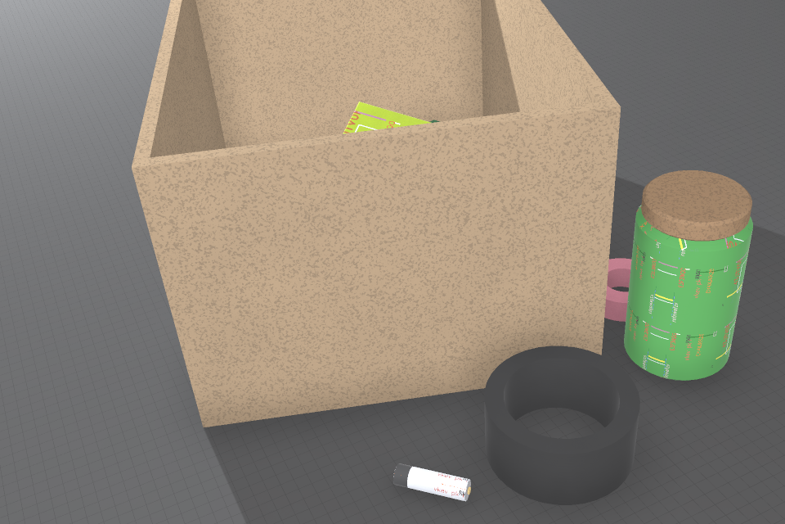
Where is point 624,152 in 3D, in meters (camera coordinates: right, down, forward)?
(0.243, -0.115, 0.953)

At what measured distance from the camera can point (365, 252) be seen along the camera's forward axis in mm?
599

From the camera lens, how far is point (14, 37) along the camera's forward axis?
137.3cm

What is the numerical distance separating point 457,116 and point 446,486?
0.498 meters

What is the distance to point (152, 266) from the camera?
0.847 meters

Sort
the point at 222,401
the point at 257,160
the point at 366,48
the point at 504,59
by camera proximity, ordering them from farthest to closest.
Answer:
1. the point at 366,48
2. the point at 504,59
3. the point at 222,401
4. the point at 257,160

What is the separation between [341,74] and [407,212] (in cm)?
39.7

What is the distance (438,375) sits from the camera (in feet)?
2.197

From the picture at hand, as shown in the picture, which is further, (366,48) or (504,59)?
(366,48)

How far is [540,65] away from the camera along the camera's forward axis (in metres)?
0.707

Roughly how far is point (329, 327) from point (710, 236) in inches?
10.34

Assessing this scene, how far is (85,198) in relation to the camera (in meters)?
0.960

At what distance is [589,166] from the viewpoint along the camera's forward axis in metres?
0.582

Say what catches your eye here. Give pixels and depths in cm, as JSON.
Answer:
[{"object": "jar", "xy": [687, 273], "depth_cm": 61.1}]

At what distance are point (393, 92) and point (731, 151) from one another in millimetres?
356

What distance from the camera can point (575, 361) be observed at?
63.1 centimetres

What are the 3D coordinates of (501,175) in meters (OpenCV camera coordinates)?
(0.069, -0.055, 0.578)

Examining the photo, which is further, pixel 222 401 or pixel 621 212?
pixel 621 212
